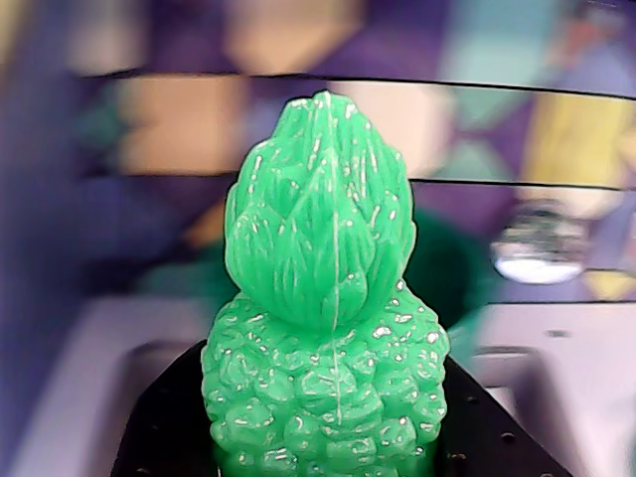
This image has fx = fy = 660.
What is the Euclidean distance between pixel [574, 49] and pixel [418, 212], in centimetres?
My estimate is 11.0 centimetres.

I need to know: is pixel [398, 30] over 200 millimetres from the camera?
Yep.

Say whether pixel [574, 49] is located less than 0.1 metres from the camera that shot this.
Nope.

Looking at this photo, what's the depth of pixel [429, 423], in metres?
I'd say 0.103 metres.

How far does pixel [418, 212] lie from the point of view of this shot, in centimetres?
Roughly 33.7 centimetres from the viewpoint.

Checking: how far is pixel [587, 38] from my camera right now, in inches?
That's 11.2 inches.

